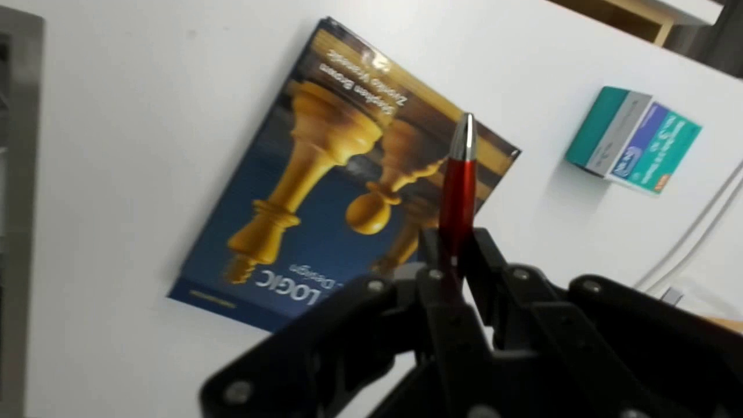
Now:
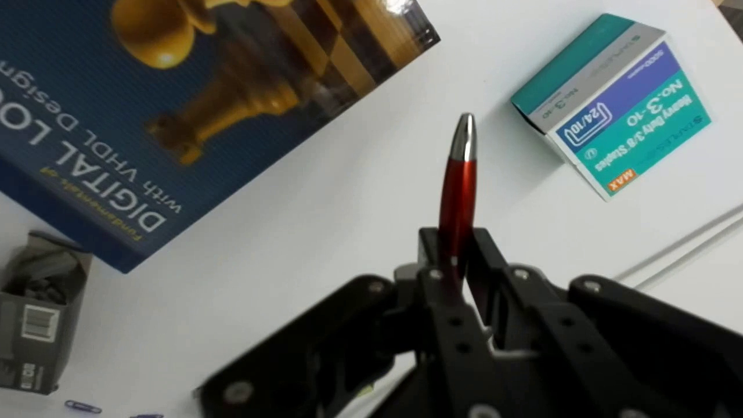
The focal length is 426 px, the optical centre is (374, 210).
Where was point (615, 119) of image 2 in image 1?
[643, 151]
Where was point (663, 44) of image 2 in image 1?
[654, 102]
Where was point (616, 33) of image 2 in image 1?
[620, 100]
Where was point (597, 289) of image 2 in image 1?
on the gripper
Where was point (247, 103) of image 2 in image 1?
hidden
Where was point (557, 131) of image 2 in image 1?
[611, 172]
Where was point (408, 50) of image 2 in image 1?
[506, 163]
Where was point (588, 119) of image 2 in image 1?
[627, 158]
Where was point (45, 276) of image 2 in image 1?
hidden
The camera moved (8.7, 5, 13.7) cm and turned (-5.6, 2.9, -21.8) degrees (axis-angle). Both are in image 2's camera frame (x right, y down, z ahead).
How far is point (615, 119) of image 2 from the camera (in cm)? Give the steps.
Same point in image 1: (643, 151)
Lens distortion: small
Corrected for the turn = (643, 151) rotated by (5.6, -2.9, 21.8) degrees = (626, 210)
Shift in y = 210 - 119 = 91 px
Pixels from centre = 210 - 210 = 0 px
Depth = (focal length × move down - pixels from centre × move ahead) / shift = (426 × 5 - 0 × 13.7) / 91 = (2130 - 0) / 91 = 2130 / 91 = 23.4 cm
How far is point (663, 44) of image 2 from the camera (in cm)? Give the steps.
Same point in image 1: (654, 102)
Lens distortion: small
Corrected for the turn = (654, 102) rotated by (5.6, -2.9, 21.8) degrees = (656, 169)
Shift in y = 169 - 44 = 125 px
Pixels from centre = 169 - 210 = -41 px
Depth = (focal length × move down - pixels from centre × move ahead) / shift = (426 × 5 - (-41) × 13.7) / 125 = (2130 - (-561.7)) / 125 = 2691.7 / 125 = 21.5 cm
